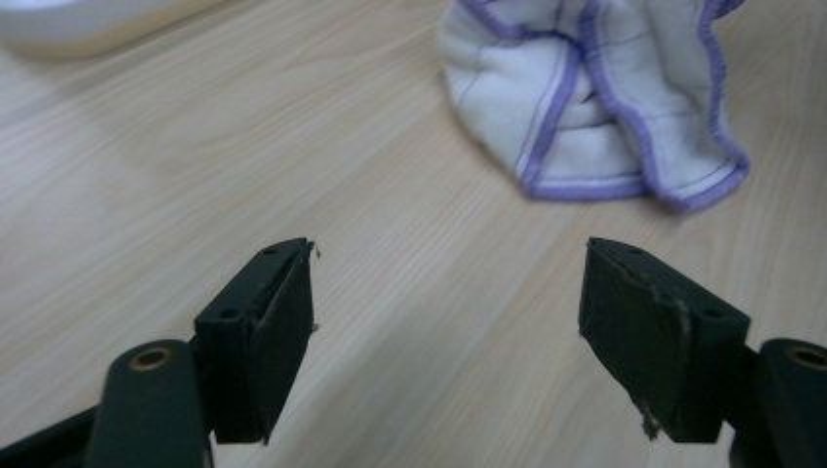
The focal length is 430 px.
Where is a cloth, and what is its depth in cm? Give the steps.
Location: (603, 96)
Endpoints: (453, 107), (724, 107)
Apparent size = 724 - 453 = 271 px
Physical size: about 11.4 cm
Distance = focal length * physical size / apparent size = 430 * 11.4 / 271 = 18.1 cm
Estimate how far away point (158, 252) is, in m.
0.147
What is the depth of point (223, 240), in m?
0.152
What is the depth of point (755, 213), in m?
0.186
